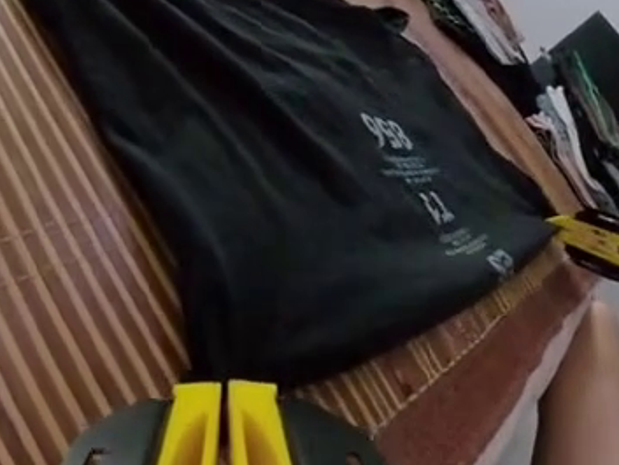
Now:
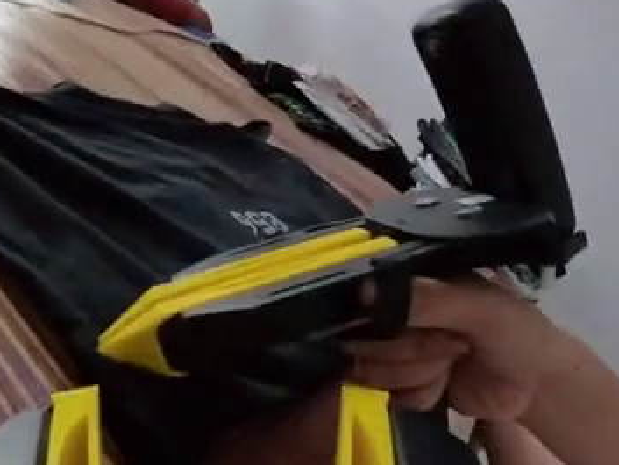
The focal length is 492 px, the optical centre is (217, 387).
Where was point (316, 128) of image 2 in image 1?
[451, 28]
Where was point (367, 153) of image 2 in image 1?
[498, 67]
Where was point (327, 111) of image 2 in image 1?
[464, 9]
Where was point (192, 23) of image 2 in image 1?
out of view
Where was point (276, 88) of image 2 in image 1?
out of view
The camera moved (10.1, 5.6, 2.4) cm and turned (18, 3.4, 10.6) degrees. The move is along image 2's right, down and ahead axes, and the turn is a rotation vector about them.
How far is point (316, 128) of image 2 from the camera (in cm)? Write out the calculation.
Match in image 1: (451, 28)
Lens distortion: too large to triangulate
Depth ≈ 138.1 cm
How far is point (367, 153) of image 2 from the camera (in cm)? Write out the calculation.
Match in image 1: (498, 67)
Lens distortion: too large to triangulate
Depth ≈ 145.2 cm
